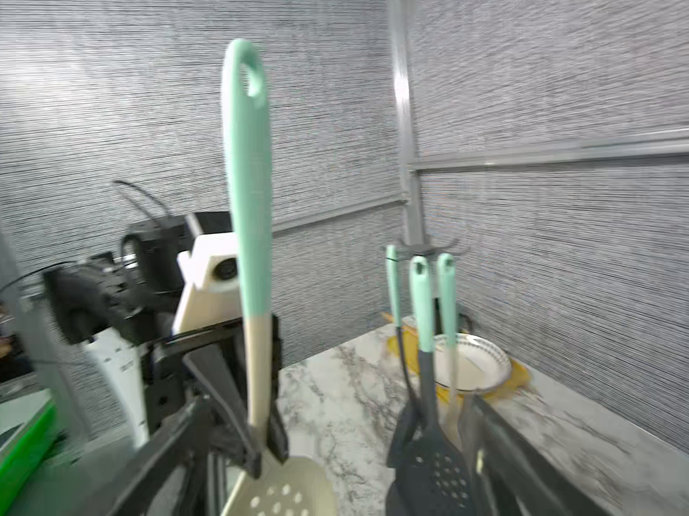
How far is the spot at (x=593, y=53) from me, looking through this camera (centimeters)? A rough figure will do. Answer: Maybe 49 centimeters.
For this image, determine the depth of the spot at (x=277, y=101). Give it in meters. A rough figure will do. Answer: 0.79 meters, roughly.
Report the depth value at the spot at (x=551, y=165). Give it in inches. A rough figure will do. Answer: Roughly 24 inches.
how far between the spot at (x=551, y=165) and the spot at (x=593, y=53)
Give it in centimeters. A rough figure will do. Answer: Around 18 centimeters.
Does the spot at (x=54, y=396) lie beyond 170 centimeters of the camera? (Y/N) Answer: N
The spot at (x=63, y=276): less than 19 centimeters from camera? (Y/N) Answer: N
